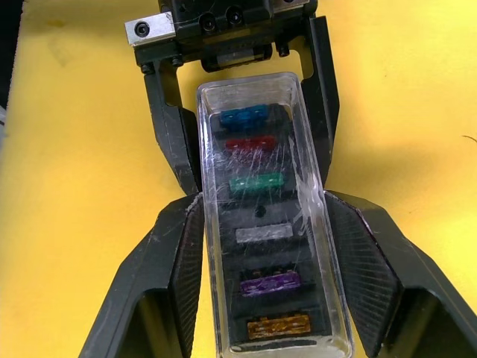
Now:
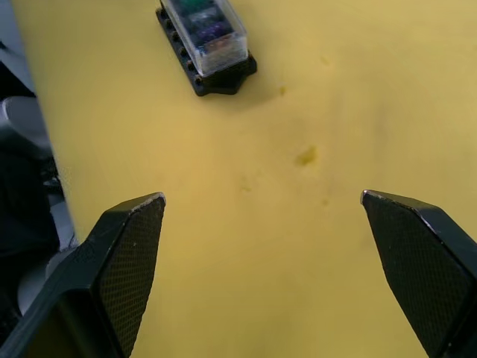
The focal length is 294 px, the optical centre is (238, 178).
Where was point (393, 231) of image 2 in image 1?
on the gripper
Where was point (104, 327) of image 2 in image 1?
on the gripper
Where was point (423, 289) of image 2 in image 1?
on the gripper
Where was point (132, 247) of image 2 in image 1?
on the gripper
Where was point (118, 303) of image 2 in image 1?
on the gripper
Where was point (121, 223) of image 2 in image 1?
on the gripper
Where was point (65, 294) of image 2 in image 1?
on the gripper
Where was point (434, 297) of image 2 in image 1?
on the gripper
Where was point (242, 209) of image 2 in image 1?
out of view
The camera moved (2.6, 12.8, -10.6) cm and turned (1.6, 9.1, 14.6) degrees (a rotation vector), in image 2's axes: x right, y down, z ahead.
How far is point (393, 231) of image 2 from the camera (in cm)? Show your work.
In image 1: it moves with the camera, so can't triangulate
Depth by eye ≈ 8.4 cm
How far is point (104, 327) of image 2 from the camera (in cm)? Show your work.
In image 1: it moves with the camera, so can't triangulate
Depth by eye ≈ 6.0 cm
